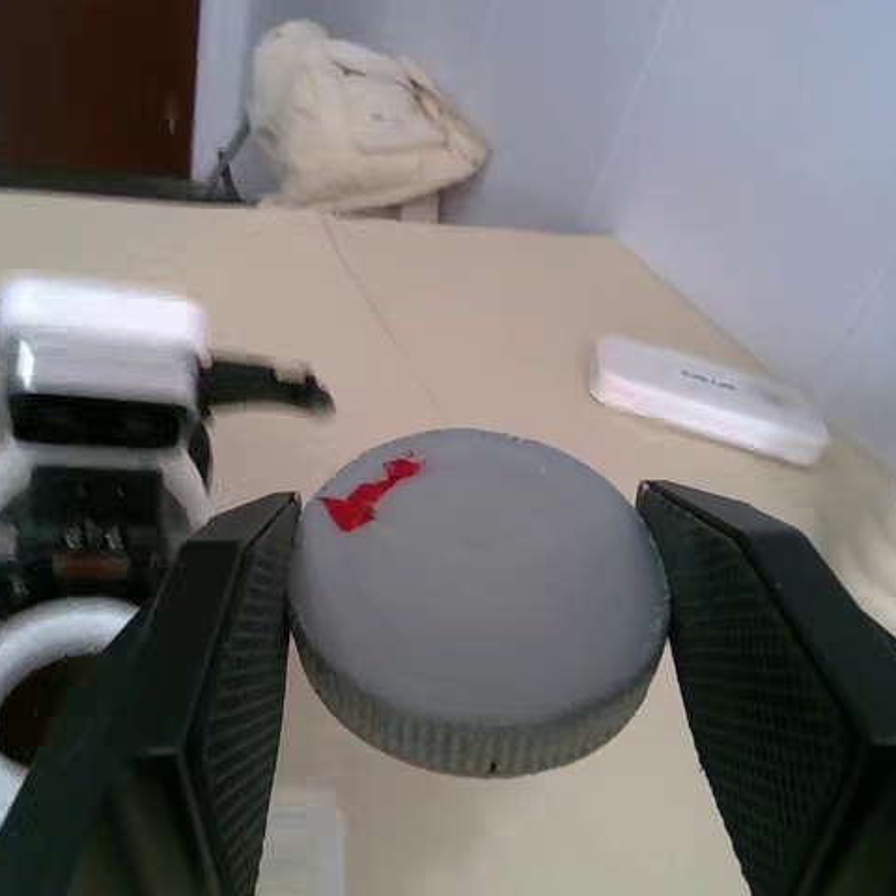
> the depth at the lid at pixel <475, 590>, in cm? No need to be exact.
About 9 cm.
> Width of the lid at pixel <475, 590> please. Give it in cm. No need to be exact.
About 5 cm.
